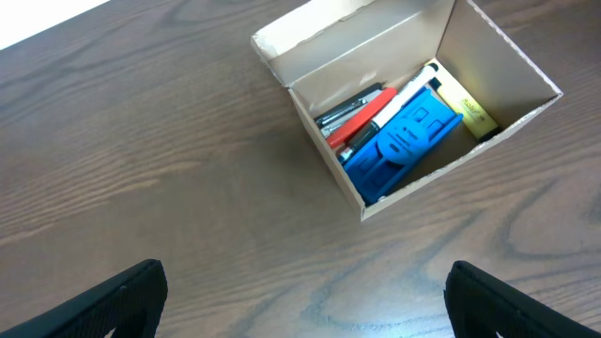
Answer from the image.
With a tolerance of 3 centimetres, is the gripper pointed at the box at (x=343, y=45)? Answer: no
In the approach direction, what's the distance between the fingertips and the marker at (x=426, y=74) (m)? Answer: 0.295 metres
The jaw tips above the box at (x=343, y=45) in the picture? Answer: no
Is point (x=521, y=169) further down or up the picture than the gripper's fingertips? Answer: up
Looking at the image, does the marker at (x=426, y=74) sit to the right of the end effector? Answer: yes
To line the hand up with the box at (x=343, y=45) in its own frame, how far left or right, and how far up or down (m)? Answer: right 0.039 metres; up 0.050 metres
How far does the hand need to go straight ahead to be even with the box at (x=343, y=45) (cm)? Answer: 24.6 centimetres
